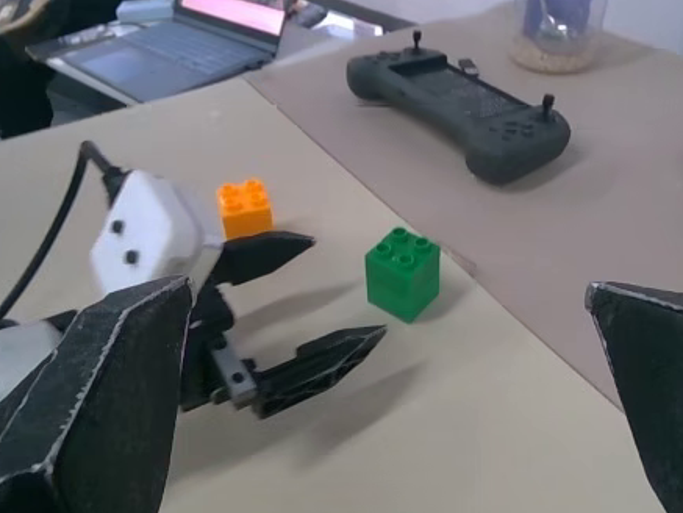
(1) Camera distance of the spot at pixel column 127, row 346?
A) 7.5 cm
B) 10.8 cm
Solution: A
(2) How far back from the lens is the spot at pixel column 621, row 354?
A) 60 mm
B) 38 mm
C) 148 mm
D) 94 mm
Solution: D
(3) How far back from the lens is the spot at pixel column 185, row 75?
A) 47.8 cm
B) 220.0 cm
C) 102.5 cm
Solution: C
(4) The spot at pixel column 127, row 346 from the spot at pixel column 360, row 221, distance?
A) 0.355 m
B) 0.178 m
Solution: A
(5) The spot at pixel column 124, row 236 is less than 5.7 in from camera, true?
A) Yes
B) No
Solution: B
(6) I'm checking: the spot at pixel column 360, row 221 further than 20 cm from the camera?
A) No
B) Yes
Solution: B
